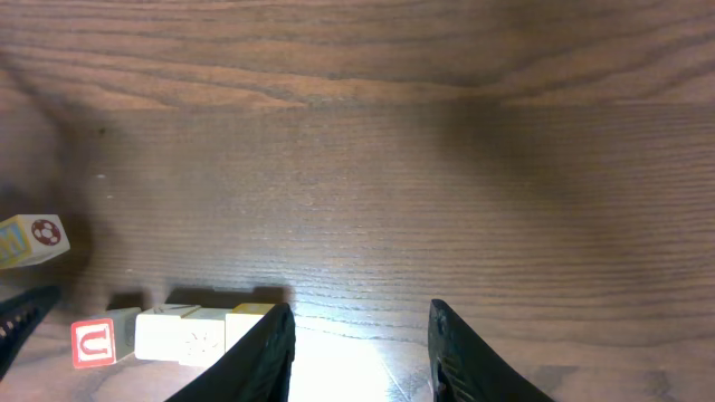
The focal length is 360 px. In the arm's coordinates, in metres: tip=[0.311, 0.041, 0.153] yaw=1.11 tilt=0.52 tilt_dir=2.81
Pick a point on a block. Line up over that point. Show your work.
Block: pixel (34, 236)
Where the gripper would land: (371, 268)
Gap right in the image: about -0.241 m
Gap up in the image: about 0.021 m
Image right, in the arm's axes = (cos(yaw), sin(yaw)) = (cos(1.11), sin(1.11)) = (0.445, 0.896)
Image up, in the arm's axes = (-sin(yaw), cos(yaw)) = (-0.896, 0.445)
Move = gap right * image right + gap up * image up = -0.241 * (0.445, 0.896) + 0.021 * (-0.896, 0.445) = (-0.126, -0.207) m
Target = tip + move = (0.311, 0.041) + (-0.126, -0.207) = (0.185, -0.166) m
Distance to move = sqrt((-0.126)^2 + (-0.207)^2) = 0.242 m
Lined up before the move (within 0.02 m)? 0.242 >= 0.02, so no
